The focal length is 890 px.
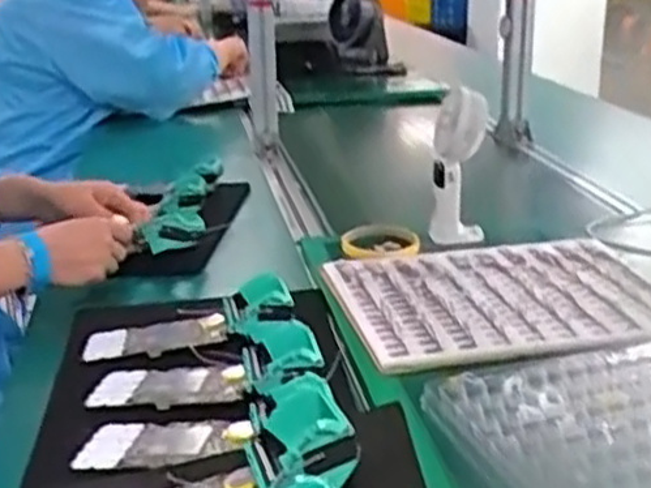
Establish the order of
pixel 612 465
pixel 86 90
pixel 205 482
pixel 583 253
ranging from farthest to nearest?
pixel 86 90, pixel 583 253, pixel 612 465, pixel 205 482

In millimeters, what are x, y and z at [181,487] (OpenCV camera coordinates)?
(-91, 154, 564)

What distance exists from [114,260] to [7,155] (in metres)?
1.795

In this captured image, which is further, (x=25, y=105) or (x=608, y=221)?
(x=25, y=105)

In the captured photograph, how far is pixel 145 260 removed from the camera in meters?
1.142

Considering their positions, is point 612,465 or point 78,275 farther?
point 78,275

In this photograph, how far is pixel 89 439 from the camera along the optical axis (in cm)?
69.9

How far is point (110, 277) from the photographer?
3.648 feet

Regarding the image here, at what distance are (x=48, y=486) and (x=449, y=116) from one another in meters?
0.631

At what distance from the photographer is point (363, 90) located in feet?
9.483

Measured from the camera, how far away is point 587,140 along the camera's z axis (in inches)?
75.62

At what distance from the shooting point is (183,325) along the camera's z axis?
0.881 meters

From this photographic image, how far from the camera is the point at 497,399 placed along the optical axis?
0.703 metres

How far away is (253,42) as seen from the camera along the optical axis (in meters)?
1.729

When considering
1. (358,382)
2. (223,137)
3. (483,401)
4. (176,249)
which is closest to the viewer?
(483,401)

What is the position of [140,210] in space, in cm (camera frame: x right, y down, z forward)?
(-24.7, -4.4, 118.9)

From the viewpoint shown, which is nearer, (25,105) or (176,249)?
(176,249)

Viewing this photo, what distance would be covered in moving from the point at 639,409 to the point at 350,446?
28.7 cm

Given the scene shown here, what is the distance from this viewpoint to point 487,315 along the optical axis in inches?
34.18

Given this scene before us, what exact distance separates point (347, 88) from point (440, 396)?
2.204 metres

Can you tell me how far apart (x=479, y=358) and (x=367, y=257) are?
0.277 m

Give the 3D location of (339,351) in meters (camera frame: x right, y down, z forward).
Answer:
(0.014, 0.104, 0.865)

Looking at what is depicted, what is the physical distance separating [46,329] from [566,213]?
1.037 m
